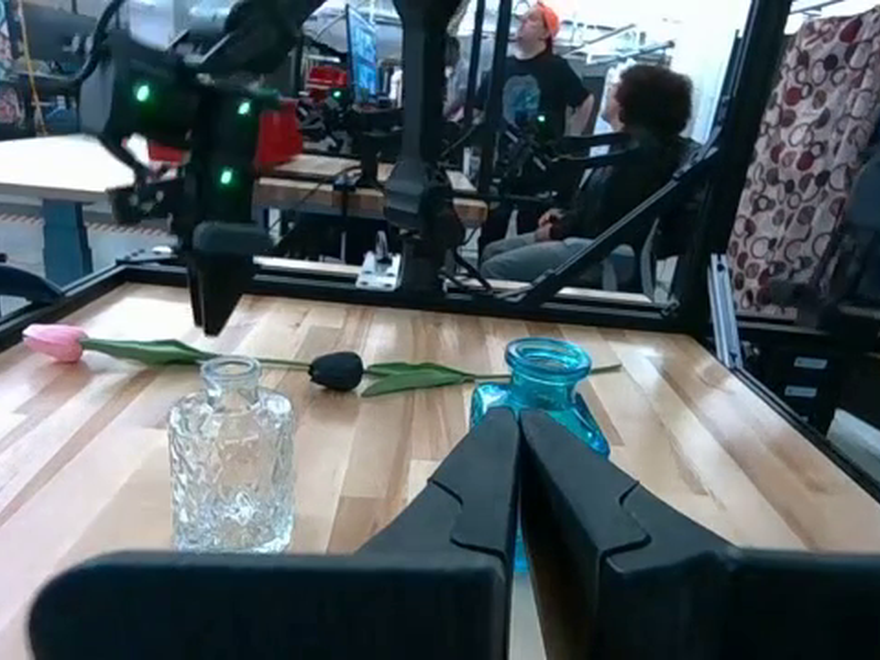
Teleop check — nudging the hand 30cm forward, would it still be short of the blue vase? no
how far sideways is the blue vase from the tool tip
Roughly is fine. The arm's lateral step to align the jaws with the blue vase is 3cm right.
